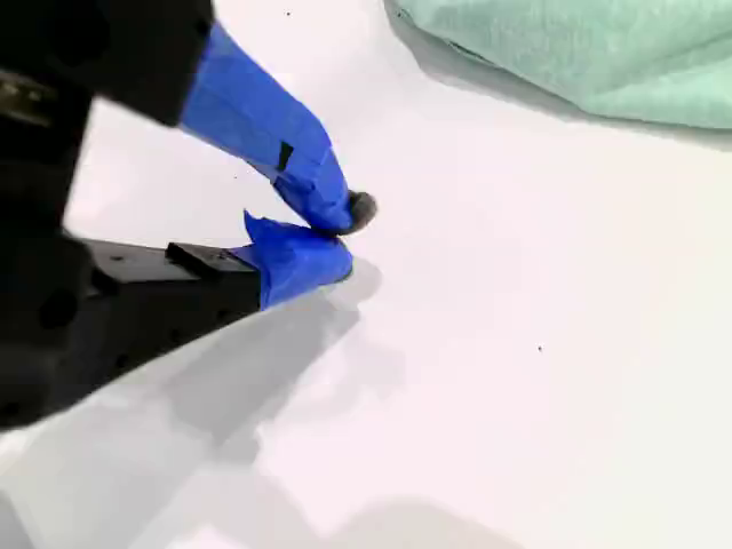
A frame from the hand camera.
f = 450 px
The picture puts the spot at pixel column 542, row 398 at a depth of 14.2 cm.
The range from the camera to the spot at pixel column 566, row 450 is 13.4 cm.
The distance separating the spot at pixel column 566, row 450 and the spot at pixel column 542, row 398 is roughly 1.6 cm.
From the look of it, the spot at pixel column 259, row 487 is 14.5 cm from the camera.
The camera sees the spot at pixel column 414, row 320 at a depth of 16.2 cm.
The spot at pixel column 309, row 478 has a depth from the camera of 14.3 cm.
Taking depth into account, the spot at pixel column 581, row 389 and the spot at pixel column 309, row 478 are 9.1 cm apart.
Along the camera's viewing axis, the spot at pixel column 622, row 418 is 13.6 cm out.
